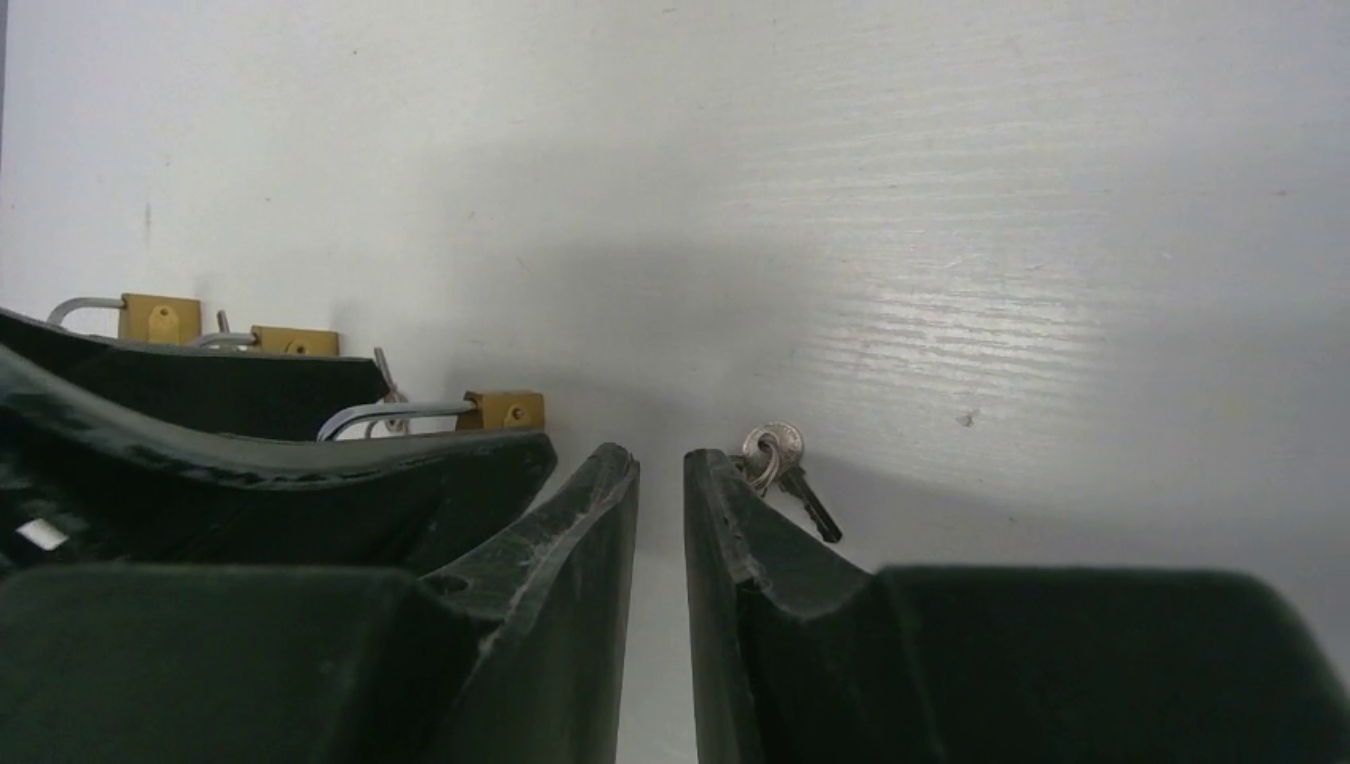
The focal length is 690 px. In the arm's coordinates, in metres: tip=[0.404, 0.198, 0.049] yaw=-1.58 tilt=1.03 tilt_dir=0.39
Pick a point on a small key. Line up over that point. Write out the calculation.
Small key: at (795, 486)
Going straight down, the gripper lands at: (741, 452)
Gap right in the picture ≈ 0.015 m
Gap up in the picture ≈ -0.008 m
Picture right, in the arm's axes = (cos(yaw), sin(yaw)) = (cos(-1.58), sin(-1.58)) = (-0.009, -1.000)
Picture up, in the arm's axes = (-sin(yaw), cos(yaw)) = (1.000, -0.009)
Move = gap right × picture right + gap up × picture up = 0.015 × (-0.009, -1.000) + (-0.008) × (1.000, -0.009) = (-0.008, -0.015) m
New position = tip + move = (0.404, 0.198) + (-0.008, -0.015) = (0.396, 0.183) m
Length of the move = √((-0.008)² + (-0.015)²) = 0.017 m
Lined up before the move (within 0.02 m)? 0.017 < 0.02, so yes
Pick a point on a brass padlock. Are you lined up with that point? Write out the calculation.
Brass padlock: at (503, 409)
Going straight down, the gripper lands at: (741, 452)
Gap right in the picture ≈ -0.071 m
Gap up in the picture ≈ 0.011 m
Picture right, in the arm's axes = (cos(yaw), sin(yaw)) = (cos(-1.58), sin(-1.58)) = (-0.009, -1.000)
Picture up, in the arm's axes = (-sin(yaw), cos(yaw)) = (1.000, -0.009)
Move = gap right × picture right + gap up × picture up = -0.071 × (-0.009, -1.000) + 0.011 × (1.000, -0.009) = (0.012, 0.071) m
New position = tip + move = (0.404, 0.198) + (0.012, 0.071) = (0.416, 0.269) m
Length of the move = √(0.012² + 0.071²) = 0.072 m
Lined up (within 0.02 m)? 0.072 ≥ 0.02, so no
